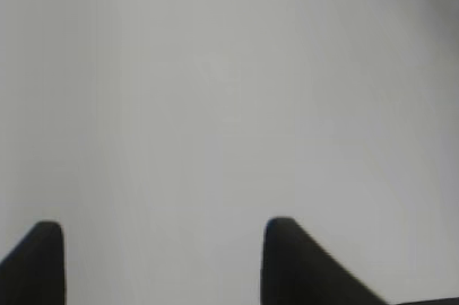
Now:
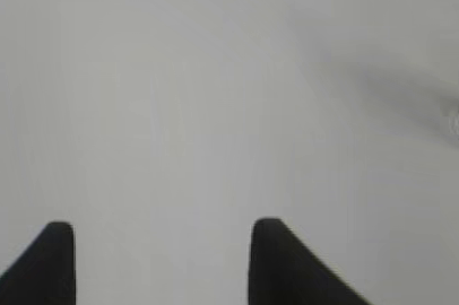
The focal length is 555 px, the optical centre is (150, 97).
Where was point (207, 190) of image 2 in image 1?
[250, 126]
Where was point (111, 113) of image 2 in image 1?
[158, 38]
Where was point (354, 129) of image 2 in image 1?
[405, 62]
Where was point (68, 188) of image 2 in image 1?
[117, 119]
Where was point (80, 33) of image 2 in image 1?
out of view
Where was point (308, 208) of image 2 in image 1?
[347, 148]
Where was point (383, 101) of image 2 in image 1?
[442, 29]
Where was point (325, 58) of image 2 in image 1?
out of view
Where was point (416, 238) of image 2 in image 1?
[449, 183]
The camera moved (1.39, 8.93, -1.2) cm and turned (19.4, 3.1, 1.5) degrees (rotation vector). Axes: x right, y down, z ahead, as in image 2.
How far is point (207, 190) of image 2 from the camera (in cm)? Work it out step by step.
Match in image 1: (250, 126)
Lens distortion: small
Corrected for the turn = (250, 126) rotated by (-19.4, -3.1, -1.5) degrees = (229, 322)
Parallax in y = 322 - 190 = 132 px
Pixels from centre = 322 - 97 = 225 px
Depth = (focal length · move down - pixels from centre · move ahead) / parallax = (555 · 8.93 - 225 · (-1.2)) / 132 = (4956.15 - (-270)) / 132 = 5226.15 / 132 = 39.6 cm
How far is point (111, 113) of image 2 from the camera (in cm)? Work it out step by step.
Match in image 1: (158, 38)
Lens distortion: small
Corrected for the turn = (158, 38) rotated by (-19.4, -3.1, -1.5) degrees = (128, 229)
Parallax in y = 229 - 113 = 116 px
Pixels from centre = 229 - 97 = 132 px
Depth = (focal length · move down - pixels from centre · move ahead) / parallax = (555 · 8.93 - 132 · (-1.2)) / 116 = (4956.15 - (-158.4)) / 116 = 5114.55 / 116 = 44.1 cm
